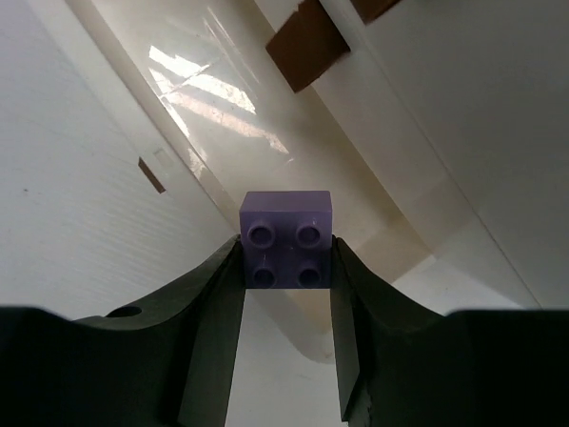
Query: For this image, determine the depth of the purple lego.
[A] 12.8 cm
[B] 8.9 cm
Result: A
